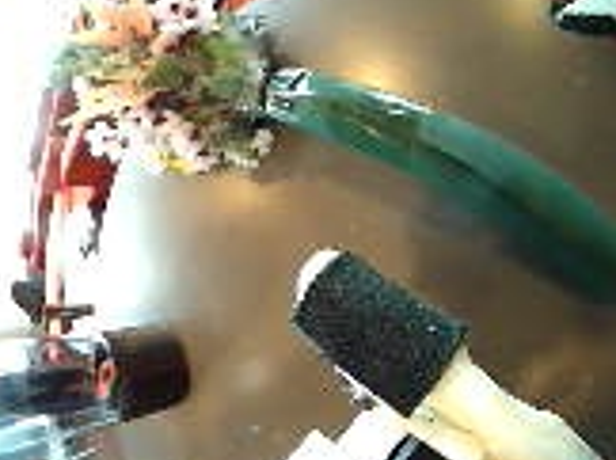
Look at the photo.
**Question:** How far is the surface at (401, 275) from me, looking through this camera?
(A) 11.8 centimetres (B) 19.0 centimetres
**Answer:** B

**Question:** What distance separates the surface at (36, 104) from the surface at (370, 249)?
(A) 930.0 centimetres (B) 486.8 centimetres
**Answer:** B

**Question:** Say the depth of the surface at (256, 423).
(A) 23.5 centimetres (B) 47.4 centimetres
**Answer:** A

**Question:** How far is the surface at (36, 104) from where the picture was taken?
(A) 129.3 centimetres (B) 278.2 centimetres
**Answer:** B

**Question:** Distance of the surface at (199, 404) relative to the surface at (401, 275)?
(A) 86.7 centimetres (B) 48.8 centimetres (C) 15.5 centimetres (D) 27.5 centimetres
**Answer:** D

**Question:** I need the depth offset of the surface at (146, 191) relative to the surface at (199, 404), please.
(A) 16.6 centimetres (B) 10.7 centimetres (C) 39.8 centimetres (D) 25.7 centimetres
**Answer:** B

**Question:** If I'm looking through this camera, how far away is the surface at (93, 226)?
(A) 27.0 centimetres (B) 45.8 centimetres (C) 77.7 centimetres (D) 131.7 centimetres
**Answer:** D

